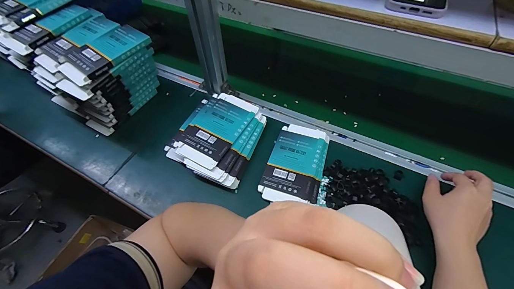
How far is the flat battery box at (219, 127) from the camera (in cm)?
47.5
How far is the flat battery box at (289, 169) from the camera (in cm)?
45.2
